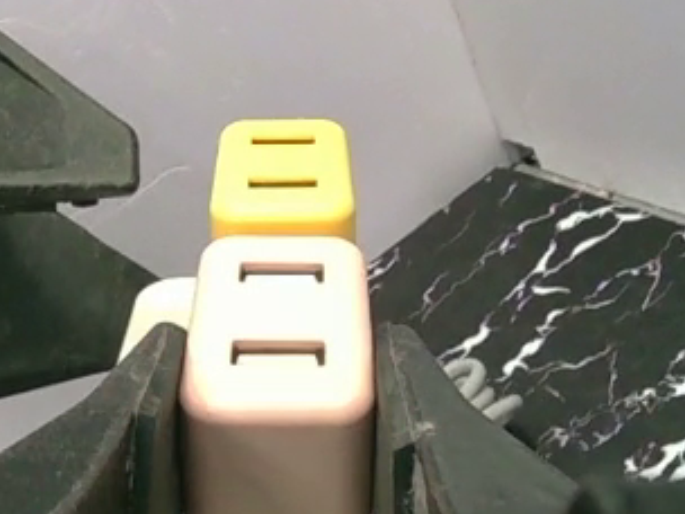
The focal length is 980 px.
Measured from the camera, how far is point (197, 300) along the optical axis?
139 mm

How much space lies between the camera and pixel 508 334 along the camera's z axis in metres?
0.53

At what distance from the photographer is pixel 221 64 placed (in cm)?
58.0

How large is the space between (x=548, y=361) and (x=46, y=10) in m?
0.32

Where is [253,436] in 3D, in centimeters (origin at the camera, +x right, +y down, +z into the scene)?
(-1.2, 2.3, 12.6)

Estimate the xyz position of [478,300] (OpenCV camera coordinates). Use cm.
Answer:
(7.8, 2.5, 56.7)

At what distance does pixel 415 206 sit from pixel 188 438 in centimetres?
55.9

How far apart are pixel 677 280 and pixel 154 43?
1.038 ft

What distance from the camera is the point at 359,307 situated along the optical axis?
0.452 ft

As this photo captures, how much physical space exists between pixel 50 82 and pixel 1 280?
0.10 metres

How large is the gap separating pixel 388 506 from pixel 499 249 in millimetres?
486

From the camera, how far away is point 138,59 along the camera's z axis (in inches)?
21.71

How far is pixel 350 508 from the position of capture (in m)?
0.13

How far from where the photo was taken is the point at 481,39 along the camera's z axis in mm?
659

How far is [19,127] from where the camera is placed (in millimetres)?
166

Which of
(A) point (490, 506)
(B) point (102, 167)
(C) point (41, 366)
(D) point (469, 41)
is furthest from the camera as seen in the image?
(D) point (469, 41)

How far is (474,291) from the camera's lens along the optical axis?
57.5 centimetres

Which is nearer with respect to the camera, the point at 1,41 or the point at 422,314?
the point at 1,41

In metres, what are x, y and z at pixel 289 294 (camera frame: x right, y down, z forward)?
(-0.008, 0.005, 0.139)

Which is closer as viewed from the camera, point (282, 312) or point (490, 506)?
point (490, 506)

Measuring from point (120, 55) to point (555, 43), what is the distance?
10.34 inches

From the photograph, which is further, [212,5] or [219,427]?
[212,5]

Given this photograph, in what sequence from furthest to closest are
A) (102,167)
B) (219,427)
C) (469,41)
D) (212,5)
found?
(469,41) → (212,5) → (102,167) → (219,427)
